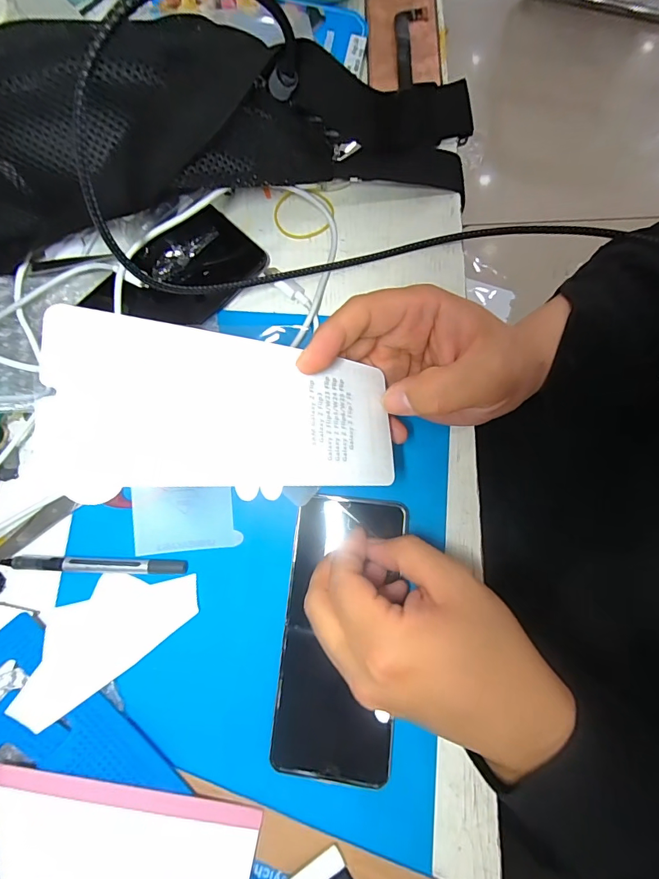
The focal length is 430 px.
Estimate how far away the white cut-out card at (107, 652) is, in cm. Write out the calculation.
Opposite edges: (7, 715), (195, 574)
Real size ≈ 15.0 cm
Size in pixels = √((195 − 7)² + (715 − 574)²) = 235 px
Depth = focal length × real size ÷ size in pixels = 430 × 15.0 ÷ 235 = 27.4 cm
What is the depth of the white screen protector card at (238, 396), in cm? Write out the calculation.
Opposite edges: (40, 380), (391, 444)
Real size ≈ 15.5 cm
Size in pixels = √((391 − 40)² + (444 − 380)²) = 357 px
Depth = focal length × real size ÷ size in pixels = 430 × 15.5 ÷ 357 = 18.7 cm
